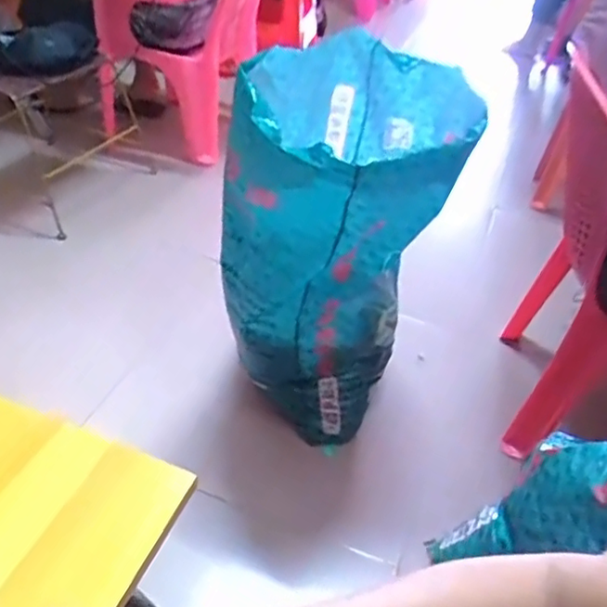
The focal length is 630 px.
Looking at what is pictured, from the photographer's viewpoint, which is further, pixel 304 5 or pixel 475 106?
pixel 304 5

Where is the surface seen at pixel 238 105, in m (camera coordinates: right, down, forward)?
(-0.084, -0.258, 0.820)

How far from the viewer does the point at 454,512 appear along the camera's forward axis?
1.336 m

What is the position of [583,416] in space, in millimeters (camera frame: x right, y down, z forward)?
(483, 195, 1084)

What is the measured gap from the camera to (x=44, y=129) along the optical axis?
1.930 metres

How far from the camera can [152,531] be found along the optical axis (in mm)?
478

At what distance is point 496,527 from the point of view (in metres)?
0.841

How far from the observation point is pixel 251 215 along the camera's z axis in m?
0.915

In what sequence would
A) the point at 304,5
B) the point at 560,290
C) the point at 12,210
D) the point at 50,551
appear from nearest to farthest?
the point at 50,551
the point at 560,290
the point at 12,210
the point at 304,5

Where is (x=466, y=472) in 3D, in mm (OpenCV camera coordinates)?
(349, 362, 1345)

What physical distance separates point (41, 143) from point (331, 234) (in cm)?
134.6

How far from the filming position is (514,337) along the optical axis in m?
1.359

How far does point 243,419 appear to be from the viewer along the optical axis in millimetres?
1278

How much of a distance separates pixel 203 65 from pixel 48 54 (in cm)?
45.3

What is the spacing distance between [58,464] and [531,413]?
0.859 metres

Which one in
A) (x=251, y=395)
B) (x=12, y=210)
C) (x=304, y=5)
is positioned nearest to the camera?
(x=251, y=395)

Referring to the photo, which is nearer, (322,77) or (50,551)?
(50,551)

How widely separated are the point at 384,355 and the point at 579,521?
1.645 feet

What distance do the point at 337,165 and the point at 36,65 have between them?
3.528 feet

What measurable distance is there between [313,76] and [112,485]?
664 mm

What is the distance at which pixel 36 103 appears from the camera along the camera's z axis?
6.160ft

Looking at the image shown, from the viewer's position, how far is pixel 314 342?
1.024 meters
